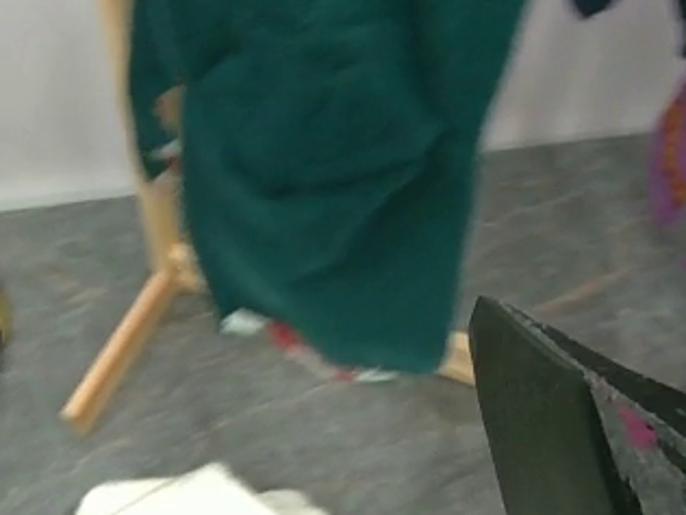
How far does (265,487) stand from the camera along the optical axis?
0.529m

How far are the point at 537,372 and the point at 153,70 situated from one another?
0.173m

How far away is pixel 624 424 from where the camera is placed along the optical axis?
0.097 metres

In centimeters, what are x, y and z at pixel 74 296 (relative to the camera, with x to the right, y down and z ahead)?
(-20.0, 2.9, 61.8)

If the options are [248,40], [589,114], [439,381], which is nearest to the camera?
[248,40]

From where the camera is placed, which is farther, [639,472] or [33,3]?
[33,3]

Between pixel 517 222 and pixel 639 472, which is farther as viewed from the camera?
pixel 517 222

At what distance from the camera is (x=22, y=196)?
0.683 m

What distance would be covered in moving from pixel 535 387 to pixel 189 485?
1.243 feet

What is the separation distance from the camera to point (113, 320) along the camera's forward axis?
0.604m

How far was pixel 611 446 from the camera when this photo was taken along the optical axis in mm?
100

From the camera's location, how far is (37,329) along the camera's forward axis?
598mm

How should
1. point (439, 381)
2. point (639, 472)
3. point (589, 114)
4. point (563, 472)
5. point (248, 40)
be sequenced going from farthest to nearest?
point (589, 114) → point (439, 381) → point (248, 40) → point (563, 472) → point (639, 472)

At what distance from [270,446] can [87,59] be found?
1.022 feet

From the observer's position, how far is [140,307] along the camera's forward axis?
1.916 feet

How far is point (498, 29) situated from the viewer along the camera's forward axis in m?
0.170

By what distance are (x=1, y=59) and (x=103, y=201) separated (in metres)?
0.142

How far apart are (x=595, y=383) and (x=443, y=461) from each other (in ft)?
1.485

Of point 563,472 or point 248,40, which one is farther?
point 248,40

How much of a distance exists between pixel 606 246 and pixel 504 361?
1.824 feet

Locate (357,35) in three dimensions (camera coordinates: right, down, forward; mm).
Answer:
(3, -45, 171)

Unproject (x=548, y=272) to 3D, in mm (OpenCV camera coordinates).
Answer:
(149, 10, 646)

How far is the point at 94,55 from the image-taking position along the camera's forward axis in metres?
0.613
